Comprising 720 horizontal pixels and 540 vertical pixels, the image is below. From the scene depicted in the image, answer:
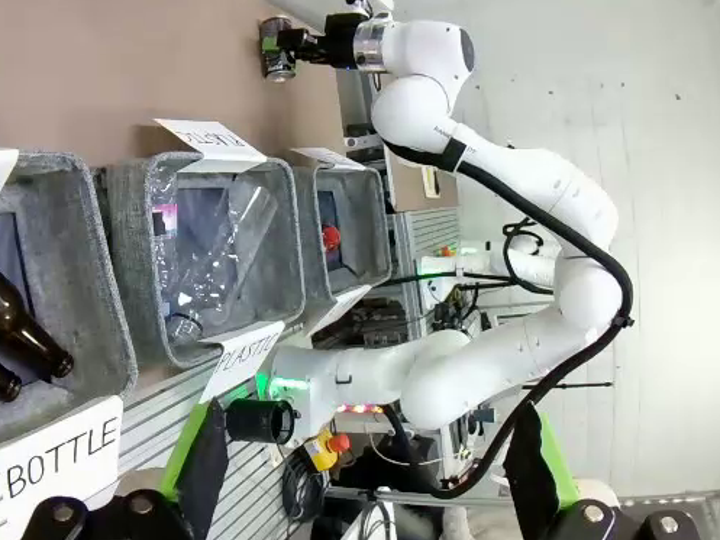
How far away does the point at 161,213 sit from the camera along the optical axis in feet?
1.76

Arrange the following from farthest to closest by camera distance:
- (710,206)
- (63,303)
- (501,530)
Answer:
(710,206) → (501,530) → (63,303)

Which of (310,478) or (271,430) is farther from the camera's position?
(310,478)

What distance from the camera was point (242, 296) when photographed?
748 millimetres

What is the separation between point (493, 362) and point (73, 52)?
758 mm

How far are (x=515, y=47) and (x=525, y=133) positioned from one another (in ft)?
2.02

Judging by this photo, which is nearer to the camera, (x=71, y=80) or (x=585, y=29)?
(x=71, y=80)

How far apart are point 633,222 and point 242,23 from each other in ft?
10.24

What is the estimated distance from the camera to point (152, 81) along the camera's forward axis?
24.16 inches

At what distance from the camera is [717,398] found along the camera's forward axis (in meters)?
3.05

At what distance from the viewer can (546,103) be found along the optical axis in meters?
3.30

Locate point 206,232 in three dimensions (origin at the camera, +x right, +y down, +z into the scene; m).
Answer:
(-0.205, -0.052, 0.683)

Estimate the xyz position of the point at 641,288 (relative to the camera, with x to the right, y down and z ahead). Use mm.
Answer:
(1907, 110, 3215)

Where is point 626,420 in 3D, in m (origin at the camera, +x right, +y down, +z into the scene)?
(1.947, 1.064, 3.368)

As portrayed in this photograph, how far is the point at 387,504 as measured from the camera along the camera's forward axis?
1.27 m

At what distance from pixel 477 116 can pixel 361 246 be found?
9.143 ft

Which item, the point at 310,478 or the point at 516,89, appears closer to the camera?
the point at 310,478

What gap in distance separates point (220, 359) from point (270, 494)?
0.56 meters

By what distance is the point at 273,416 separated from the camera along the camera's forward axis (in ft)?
3.04

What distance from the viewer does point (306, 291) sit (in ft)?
2.66

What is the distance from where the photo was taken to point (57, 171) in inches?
16.27

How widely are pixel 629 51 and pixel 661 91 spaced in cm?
34.0

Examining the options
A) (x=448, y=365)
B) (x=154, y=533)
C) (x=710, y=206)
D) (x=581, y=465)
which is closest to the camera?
(x=154, y=533)
